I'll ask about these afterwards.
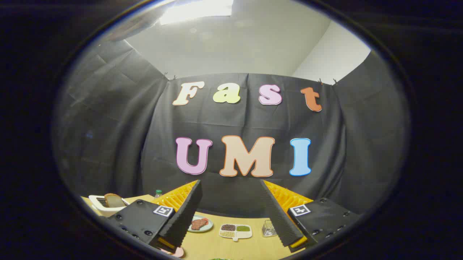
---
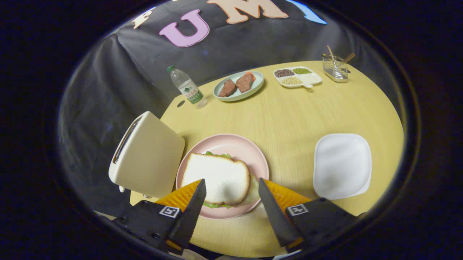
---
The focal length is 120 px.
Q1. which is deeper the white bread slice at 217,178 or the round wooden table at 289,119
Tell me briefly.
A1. The round wooden table is more distant.

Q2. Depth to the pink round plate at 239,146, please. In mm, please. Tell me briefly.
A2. About 260 mm.

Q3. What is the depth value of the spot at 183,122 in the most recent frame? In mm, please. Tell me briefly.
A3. Roughly 442 mm from the viewpoint.

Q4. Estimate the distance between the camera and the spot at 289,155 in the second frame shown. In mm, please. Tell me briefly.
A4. The depth is 217 mm.

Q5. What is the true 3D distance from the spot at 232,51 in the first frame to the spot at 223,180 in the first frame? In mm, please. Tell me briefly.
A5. Just about 2738 mm.

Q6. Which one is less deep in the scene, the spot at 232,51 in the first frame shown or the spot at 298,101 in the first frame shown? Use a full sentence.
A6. The spot at 298,101 in the first frame shown is in front.

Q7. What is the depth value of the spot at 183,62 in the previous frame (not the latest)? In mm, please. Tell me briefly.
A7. Maybe 2145 mm.

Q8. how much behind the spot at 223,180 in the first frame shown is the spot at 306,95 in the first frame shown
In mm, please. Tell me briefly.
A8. By about 209 mm.

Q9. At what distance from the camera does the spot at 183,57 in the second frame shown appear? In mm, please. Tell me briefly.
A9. About 531 mm.

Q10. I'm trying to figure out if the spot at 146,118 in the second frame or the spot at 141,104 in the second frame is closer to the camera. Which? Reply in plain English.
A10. The spot at 146,118 in the second frame, by the look of it.

